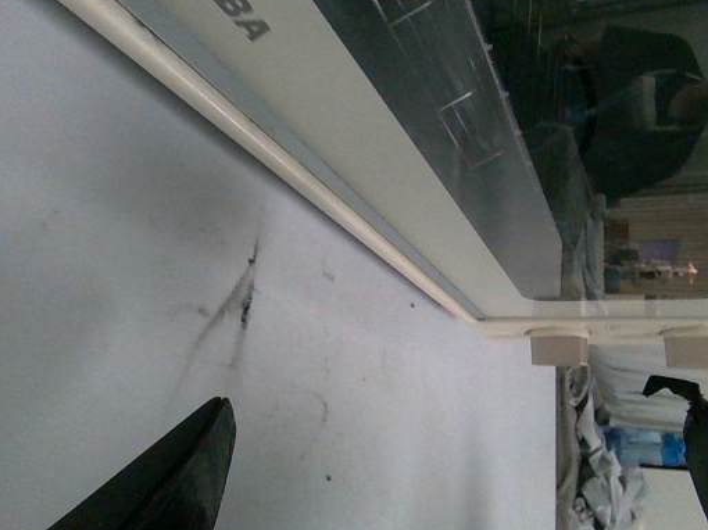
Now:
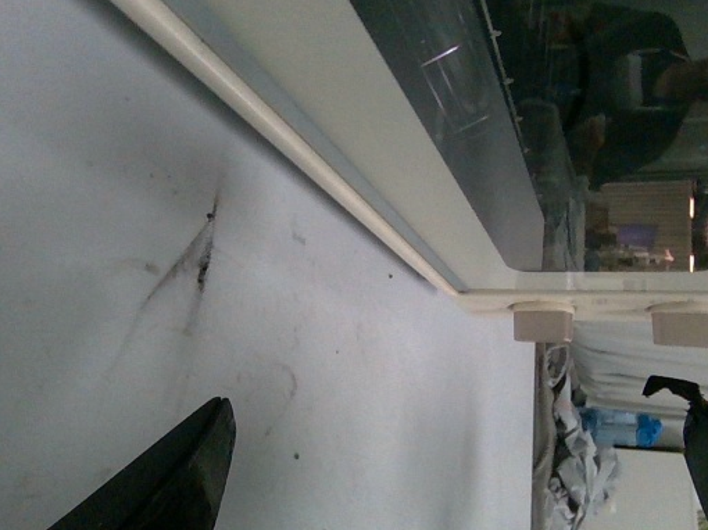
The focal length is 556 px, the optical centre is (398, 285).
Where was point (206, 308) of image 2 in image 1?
[248, 344]
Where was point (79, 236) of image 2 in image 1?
[145, 287]
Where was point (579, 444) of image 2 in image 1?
[603, 464]
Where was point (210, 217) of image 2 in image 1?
[251, 262]
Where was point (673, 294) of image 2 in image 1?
[684, 319]
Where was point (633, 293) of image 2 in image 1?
[646, 318]
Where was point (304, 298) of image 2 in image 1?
[334, 331]
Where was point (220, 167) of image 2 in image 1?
[259, 217]
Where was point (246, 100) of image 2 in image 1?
[286, 165]
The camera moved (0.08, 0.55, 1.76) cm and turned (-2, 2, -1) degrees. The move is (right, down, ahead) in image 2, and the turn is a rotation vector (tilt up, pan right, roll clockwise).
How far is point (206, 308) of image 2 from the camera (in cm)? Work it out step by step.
Same point in image 1: (248, 344)
Lens distortion: small
With the camera's turn undone = (248, 344) rotated by (2, -2, 1) degrees = (227, 322)
Shift in x = 227 - 206 = 21 px
Pixels from centre = 227 - 398 = -171 px
Depth = (focal length * move right - pixels from centre * move ahead) / shift = (556 * 0.08 - (-171) * 1.76) / 21 = (44.48 - (-300.96)) / 21 = 345.44 / 21 = 16.4 cm
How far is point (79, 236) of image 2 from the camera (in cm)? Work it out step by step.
Same point in image 1: (145, 287)
Lens distortion: small
With the camera's turn undone = (145, 287) rotated by (2, -2, 1) degrees = (121, 263)
Shift in x = 121 - 79 = 42 px
Pixels from centre = 121 - 398 = -277 px
Depth = (focal length * move right - pixels from centre * move ahead) / shift = (556 * 0.08 - (-277) * 1.76) / 42 = (44.48 - (-487.52)) / 42 = 532 / 42 = 12.7 cm
